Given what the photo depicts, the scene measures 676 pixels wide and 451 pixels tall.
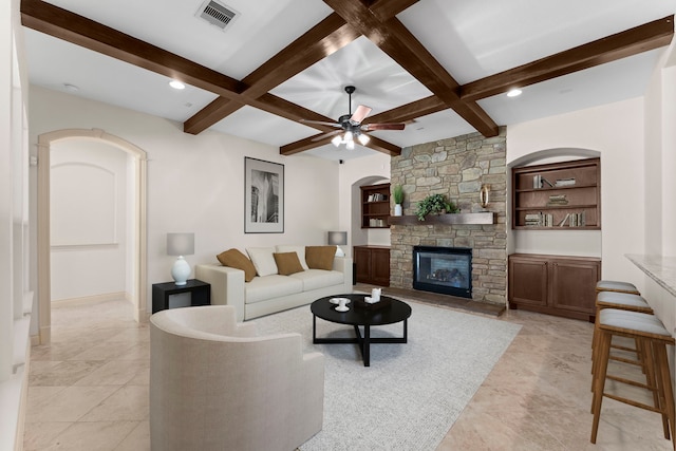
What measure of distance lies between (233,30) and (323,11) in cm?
75

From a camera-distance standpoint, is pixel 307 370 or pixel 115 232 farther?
pixel 115 232

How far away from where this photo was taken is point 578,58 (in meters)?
2.58

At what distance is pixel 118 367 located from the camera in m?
2.70

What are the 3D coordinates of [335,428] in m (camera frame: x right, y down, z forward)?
(-0.02, 1.29, 1.89)

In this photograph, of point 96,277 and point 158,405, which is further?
point 96,277

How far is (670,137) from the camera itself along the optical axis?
2701 millimetres

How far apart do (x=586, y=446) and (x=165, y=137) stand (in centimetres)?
531

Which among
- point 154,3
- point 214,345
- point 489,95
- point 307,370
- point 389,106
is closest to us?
point 214,345

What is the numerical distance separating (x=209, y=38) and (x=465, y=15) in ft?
6.69

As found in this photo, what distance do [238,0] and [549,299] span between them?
16.4 ft

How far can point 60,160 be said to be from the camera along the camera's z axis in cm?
460

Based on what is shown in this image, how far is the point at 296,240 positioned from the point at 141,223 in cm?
276

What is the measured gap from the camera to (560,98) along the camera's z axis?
11.9 ft

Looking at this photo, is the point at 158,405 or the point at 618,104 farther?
the point at 618,104

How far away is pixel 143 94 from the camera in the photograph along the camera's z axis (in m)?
3.48

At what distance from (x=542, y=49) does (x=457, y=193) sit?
8.98 ft

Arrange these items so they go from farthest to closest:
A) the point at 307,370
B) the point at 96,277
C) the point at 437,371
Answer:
1. the point at 96,277
2. the point at 437,371
3. the point at 307,370

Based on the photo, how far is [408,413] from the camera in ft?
6.68

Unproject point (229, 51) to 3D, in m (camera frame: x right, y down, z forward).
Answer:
(-0.97, -1.56, 2.65)

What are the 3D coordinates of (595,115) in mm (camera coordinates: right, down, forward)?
(3383, -1445, 3889)

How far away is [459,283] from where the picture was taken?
512 cm

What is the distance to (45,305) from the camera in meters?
3.25
